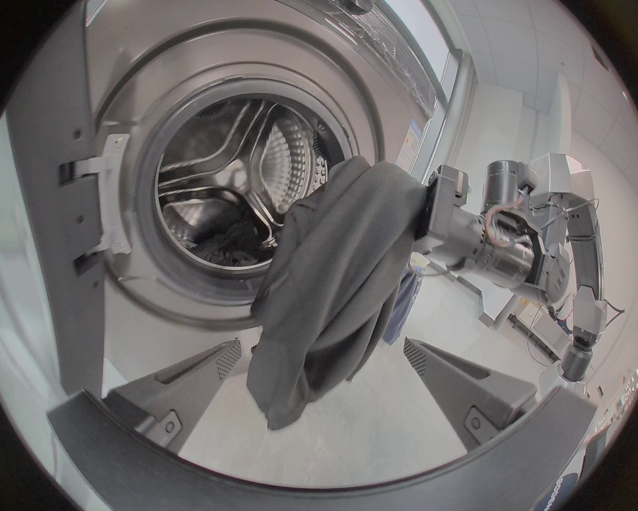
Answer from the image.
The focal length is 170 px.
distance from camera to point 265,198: 493 millimetres
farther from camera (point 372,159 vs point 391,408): Point 391,408
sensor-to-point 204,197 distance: 394 millimetres
